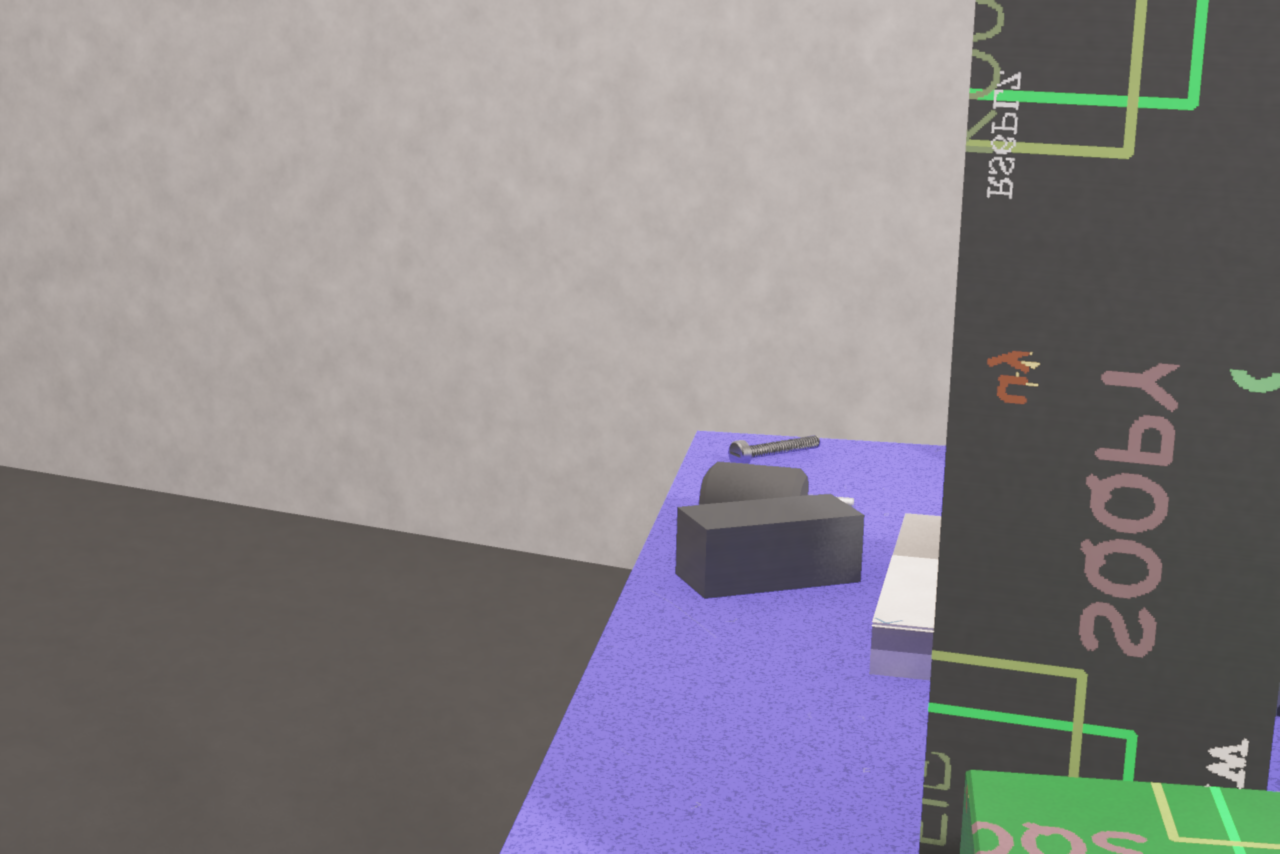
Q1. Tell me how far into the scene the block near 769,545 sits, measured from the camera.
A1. 0.67m.

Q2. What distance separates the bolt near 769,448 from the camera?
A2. 0.83m.

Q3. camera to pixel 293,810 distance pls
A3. 2.51m.

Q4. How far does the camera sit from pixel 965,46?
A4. 3.02m.

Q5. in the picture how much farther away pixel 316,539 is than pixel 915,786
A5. 3.06m.

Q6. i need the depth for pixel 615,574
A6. 3.44m.

